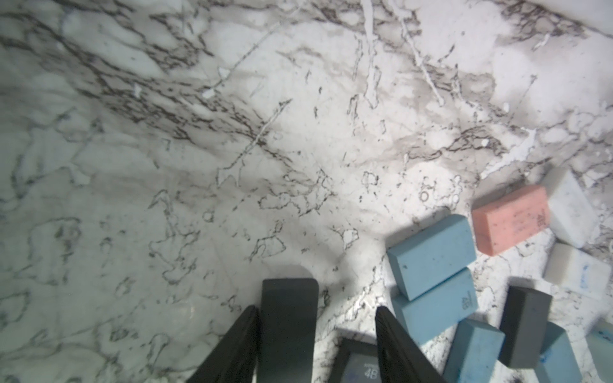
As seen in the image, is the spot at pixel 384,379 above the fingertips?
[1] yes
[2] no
2

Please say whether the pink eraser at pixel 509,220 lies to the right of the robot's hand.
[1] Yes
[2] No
1

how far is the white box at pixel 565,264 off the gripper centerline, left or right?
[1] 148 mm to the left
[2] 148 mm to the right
2

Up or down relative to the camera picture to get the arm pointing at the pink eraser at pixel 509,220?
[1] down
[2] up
2

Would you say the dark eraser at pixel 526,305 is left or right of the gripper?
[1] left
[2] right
2

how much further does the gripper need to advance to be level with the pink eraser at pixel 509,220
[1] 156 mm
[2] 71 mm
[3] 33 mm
3

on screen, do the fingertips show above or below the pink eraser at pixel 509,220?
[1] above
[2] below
2

